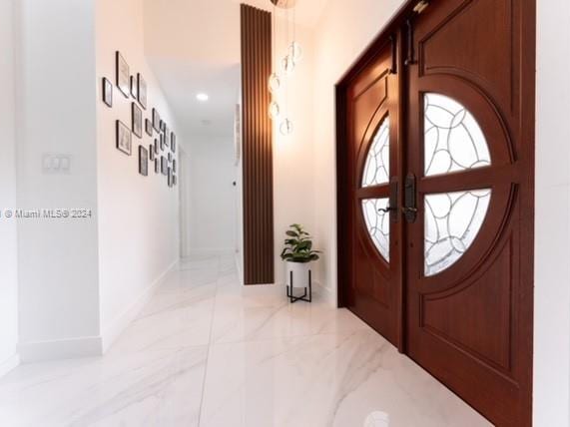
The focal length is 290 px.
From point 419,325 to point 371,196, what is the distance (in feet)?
3.02

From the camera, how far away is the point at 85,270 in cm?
171

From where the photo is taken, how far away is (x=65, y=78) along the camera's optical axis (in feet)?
5.46

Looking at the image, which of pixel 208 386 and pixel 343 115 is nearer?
pixel 208 386

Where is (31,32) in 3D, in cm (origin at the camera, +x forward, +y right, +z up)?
(162, -150, 107)

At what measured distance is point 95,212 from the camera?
5.72ft

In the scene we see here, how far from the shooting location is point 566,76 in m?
0.86

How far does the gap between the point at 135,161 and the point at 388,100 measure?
2146mm

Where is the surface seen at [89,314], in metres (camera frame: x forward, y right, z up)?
(1.71, -1.21, -0.63)

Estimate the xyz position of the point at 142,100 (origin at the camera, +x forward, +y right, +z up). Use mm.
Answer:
(2716, -1395, 1104)

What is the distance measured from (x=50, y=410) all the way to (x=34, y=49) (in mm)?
1948

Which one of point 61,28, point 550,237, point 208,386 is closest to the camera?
point 550,237

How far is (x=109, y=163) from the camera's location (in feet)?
6.34

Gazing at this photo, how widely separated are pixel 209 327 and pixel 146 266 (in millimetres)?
1101

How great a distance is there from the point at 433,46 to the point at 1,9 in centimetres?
237

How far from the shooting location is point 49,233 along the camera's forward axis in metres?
1.66

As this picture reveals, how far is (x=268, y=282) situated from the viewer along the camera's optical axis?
296cm

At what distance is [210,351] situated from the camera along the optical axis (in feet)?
5.77

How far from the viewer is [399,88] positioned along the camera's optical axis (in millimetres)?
1758

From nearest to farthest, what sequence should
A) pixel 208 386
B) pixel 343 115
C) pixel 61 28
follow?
1. pixel 208 386
2. pixel 61 28
3. pixel 343 115

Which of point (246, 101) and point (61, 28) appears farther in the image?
point (246, 101)

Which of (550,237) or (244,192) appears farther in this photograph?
(244,192)

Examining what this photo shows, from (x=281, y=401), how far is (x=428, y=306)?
36.3 inches
